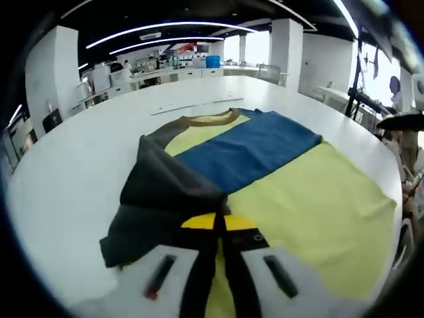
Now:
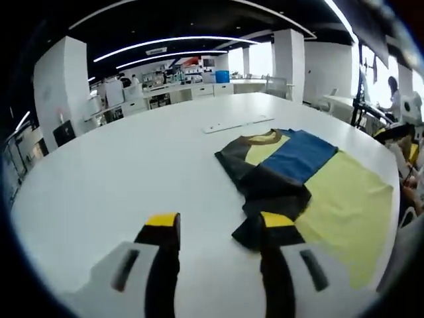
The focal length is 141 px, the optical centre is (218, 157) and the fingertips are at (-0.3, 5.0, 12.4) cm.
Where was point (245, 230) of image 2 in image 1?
[109, 245]
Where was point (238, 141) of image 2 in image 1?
[174, 122]
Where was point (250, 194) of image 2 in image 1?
[125, 196]
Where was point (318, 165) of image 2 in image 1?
[280, 161]
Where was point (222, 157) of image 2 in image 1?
[141, 141]
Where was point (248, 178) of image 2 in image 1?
[133, 172]
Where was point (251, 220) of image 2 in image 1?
[117, 233]
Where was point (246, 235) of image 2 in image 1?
[109, 252]
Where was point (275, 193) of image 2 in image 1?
[159, 202]
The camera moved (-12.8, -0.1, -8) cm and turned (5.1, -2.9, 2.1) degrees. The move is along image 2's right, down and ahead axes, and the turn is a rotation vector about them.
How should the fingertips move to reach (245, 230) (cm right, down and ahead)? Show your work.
Same point in image 1: (109, 245)
Lens distortion: too large to triangulate
Depth by eye ≈ 16.0 cm
Right of the camera ≈ 3.5 cm
Down from the camera ≈ 9.4 cm
From the fingertips = (right, down, depth) − fingertips = (3.5, 9.4, 16.0) − (-0.3, 5.0, 12.4) = (3.8, 4.4, 3.6) cm
Would the fingertips close on that exact spot? no
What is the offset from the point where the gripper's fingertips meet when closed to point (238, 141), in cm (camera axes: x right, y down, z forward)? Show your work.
Same point in image 1: (174, 122)
Lens distortion: small
Corrected for the turn = (174, 122) rotated by (-5.1, 2.9, -2.1) degrees = (181, 137)
Parallax in x = 181 − 238 = -57 px
Pixels from centre = 181 − 218 = -37 px
Depth = (focal length × move right − pixels from centre × move ahead) ÷ parallax = (141 × (-12.8) − (-37) × (-8)) ÷ (-57) = (-1804.8 − 296) ÷ (-57) = -2100.8 ÷ (-57) = 36.9 cm
Right of the camera = (x − centre x) × depth ÷ focal length = (238 − 218) × 36.9 ÷ 141 = 5.2 cm
Down from the camera = (y − centre y) × depth ÷ focal length = (141 − 157) × 36.9 ÷ 141 = -4.2 cm
From the fingertips = (right, down, depth) − fingertips = (5.2, -4.2, 36.9) − (-0.3, 5.0, 12.4) = (5.5, -9.2, 24.5) cm
Would the fingertips close on that exact spot? no
